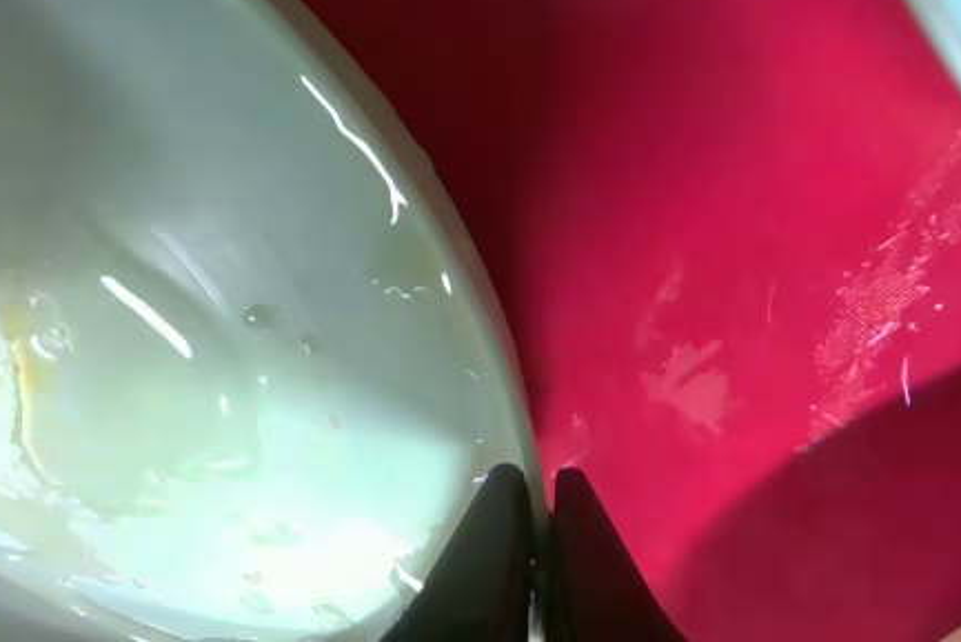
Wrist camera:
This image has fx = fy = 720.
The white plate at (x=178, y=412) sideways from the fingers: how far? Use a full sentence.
With respect to the gripper tips, the lateral displacement of the white plate at (x=178, y=412) is 2.3 in to the left.
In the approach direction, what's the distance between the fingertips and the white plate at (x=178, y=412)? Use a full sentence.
The along-axis distance from the fingertips to the white plate at (x=178, y=412) works out to 0.9 in.
